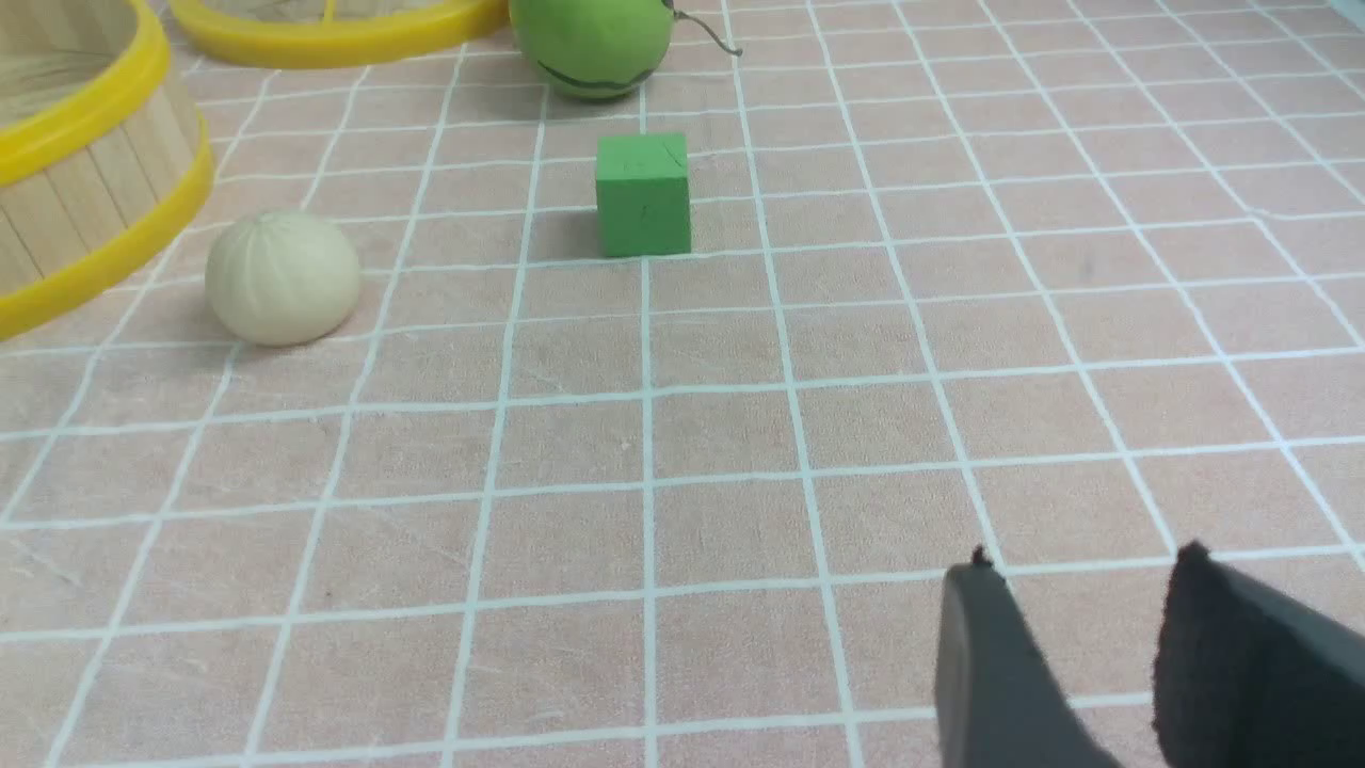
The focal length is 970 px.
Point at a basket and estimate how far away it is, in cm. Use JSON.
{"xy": [258, 33], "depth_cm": 51.2}
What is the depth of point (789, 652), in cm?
25.1
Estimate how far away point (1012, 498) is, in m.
0.284
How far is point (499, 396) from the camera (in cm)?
32.6
